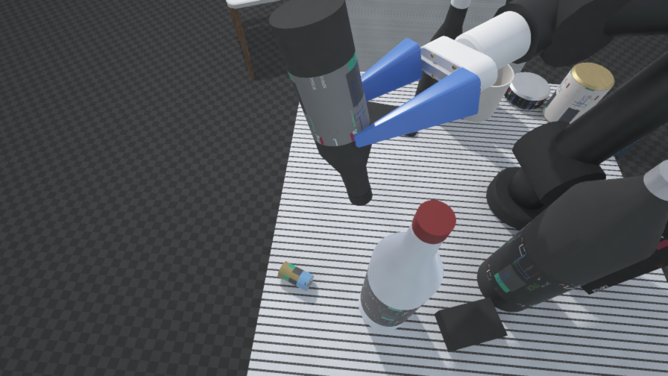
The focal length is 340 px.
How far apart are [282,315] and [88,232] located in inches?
56.30

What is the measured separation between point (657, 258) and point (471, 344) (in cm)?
24.5

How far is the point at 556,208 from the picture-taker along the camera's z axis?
0.350 m

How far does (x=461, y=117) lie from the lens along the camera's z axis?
32.9 cm

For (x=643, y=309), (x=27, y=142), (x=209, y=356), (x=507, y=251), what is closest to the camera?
(x=507, y=251)

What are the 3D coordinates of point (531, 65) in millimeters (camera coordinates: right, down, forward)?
(1228, -764, 2102)

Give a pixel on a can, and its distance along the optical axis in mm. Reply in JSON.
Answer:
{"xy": [578, 92], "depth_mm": 623}

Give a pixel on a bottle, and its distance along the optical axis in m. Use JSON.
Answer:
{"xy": [578, 240], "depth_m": 0.322}

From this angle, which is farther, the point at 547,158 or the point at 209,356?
the point at 209,356

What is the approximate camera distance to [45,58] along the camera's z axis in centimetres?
210.3

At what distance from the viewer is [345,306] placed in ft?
1.678

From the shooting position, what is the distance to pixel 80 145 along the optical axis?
5.765ft

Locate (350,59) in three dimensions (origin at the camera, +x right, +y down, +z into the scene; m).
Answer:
(0.013, -0.103, 0.271)

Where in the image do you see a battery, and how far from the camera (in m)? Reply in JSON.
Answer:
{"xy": [295, 276], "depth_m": 0.509}

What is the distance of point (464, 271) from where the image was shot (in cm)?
54.1

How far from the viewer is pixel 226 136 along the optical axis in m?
1.795

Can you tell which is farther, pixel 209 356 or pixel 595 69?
pixel 209 356

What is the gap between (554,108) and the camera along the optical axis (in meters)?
0.678

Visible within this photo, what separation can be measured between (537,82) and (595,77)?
0.113 meters

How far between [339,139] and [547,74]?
89.18 inches
